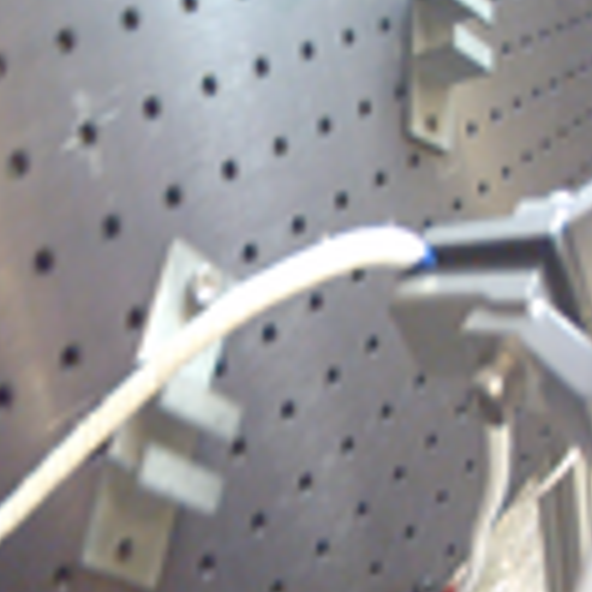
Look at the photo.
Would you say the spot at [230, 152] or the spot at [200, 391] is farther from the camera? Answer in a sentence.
Of the spot at [230, 152] and the spot at [200, 391], the one sitting further away is the spot at [230, 152].
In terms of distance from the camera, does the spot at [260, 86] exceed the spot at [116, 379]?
yes
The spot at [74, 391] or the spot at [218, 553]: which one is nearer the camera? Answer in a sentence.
Looking at the spot at [74, 391] and the spot at [218, 553], what sits nearer the lens is the spot at [74, 391].
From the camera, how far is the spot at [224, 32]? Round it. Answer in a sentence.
The spot at [224, 32] has a depth from the camera of 0.23 m.
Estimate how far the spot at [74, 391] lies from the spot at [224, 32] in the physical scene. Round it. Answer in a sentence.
The distance from the spot at [224, 32] to the spot at [74, 391] is 0.11 m.
